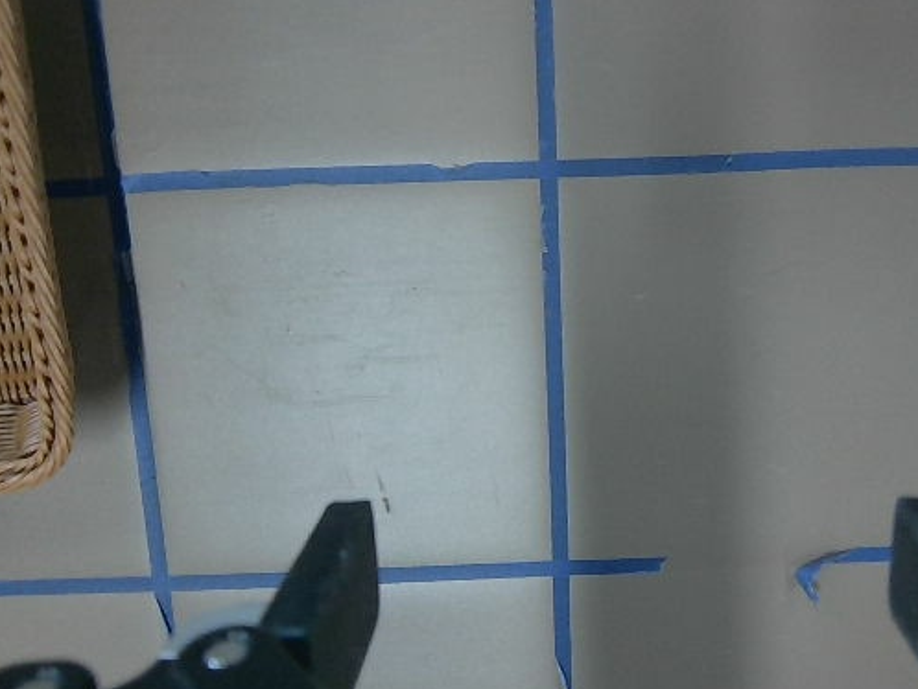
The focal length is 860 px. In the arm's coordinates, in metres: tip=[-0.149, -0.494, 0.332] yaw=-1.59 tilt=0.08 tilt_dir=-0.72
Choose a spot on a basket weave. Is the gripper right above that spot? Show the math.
Basket weave: at (21, 391)
Where the gripper would land: (574, 297)
Gap right in the picture ≈ -0.302 m
Gap up in the picture ≈ -0.044 m
Picture right, in the arm's axes = (cos(yaw), sin(yaw)) = (cos(-1.59), sin(-1.59)) = (-0.019, -1.000)
Picture up, in the arm's axes = (-sin(yaw), cos(yaw)) = (1.000, -0.019)
Move = gap right × picture right + gap up × picture up = -0.302 × (-0.019, -1.000) + (-0.044) × (1.000, -0.019) = (-0.038, 0.303) m
New position = tip + move = (-0.149, -0.494) + (-0.038, 0.303) = (-0.187, -0.191) m
Distance to move = √((-0.038)² + 0.303²) = 0.305 m
Lined up (within 0.02 m)? 0.305 ≥ 0.02, so no
